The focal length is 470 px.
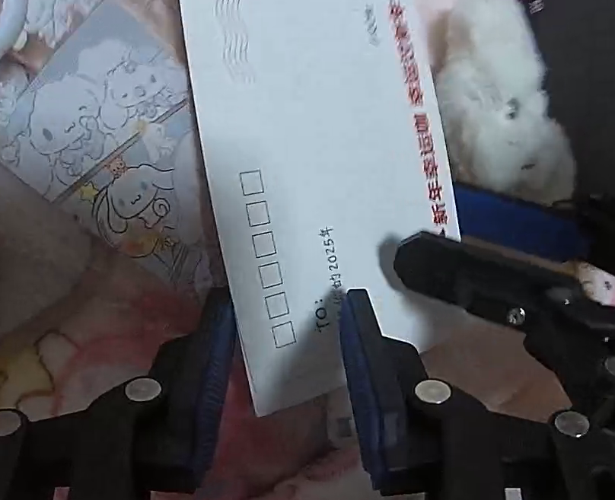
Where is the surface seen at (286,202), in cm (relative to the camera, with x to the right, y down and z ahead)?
(-0.5, -1.2, 12.1)

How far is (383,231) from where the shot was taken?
5.43 inches

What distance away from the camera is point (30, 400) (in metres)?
0.11

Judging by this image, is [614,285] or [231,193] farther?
[614,285]

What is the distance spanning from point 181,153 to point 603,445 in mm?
110

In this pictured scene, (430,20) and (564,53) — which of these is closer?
(430,20)

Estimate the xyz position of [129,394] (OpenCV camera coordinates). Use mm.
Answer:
(-31, 26, 75)

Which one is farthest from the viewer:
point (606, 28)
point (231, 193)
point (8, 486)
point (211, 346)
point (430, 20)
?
point (606, 28)

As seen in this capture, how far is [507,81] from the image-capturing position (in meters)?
0.18

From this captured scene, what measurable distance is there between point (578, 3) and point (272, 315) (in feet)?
0.88

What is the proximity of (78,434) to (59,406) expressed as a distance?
49mm

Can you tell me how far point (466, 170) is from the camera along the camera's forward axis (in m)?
0.18

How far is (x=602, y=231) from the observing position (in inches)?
7.04

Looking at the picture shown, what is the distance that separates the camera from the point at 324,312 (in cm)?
13.3

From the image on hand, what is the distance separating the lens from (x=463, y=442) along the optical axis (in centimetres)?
6.8

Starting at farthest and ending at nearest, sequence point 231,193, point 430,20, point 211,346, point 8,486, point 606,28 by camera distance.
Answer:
point 606,28
point 430,20
point 231,193
point 211,346
point 8,486

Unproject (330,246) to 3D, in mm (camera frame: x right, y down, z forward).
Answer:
(7, -1, 132)

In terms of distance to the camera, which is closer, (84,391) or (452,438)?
(452,438)

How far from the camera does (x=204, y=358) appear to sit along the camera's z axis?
0.09 metres

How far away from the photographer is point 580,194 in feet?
0.79

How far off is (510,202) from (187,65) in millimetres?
139

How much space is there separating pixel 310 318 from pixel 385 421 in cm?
5.8

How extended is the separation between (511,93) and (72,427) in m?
0.20
